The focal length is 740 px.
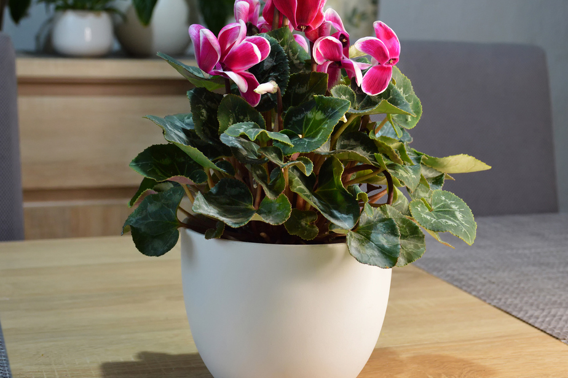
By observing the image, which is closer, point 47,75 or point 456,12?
point 47,75

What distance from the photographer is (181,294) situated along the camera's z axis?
2.51 feet

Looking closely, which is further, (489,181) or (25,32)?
(25,32)

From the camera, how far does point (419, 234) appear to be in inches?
19.2

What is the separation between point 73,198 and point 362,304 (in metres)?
1.75

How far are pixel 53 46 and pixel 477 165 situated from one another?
202 cm

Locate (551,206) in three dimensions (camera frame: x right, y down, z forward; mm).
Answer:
(529, 35, 1447)

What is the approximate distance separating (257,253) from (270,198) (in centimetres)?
4

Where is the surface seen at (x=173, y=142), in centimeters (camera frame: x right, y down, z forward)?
(-7, -3, 46)

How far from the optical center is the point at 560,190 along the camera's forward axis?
118 inches

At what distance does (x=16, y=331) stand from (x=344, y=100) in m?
0.38

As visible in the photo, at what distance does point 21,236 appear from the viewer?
1.18 m

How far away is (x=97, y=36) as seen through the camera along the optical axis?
2058 mm

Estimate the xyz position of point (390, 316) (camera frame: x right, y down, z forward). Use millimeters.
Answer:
(102, 122, 704)

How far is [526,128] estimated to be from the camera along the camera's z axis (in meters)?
1.41

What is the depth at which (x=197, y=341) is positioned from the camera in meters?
0.52

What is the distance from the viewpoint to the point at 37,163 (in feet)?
6.67

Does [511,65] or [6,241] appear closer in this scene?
[6,241]

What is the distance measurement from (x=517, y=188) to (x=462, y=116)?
0.18 meters

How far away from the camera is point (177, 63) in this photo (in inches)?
18.0

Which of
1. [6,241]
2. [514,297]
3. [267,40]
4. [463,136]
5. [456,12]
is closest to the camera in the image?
[267,40]

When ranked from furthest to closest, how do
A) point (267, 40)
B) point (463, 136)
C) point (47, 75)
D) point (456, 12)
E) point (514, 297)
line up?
point (456, 12) → point (47, 75) → point (463, 136) → point (514, 297) → point (267, 40)

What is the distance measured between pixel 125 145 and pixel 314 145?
1745mm
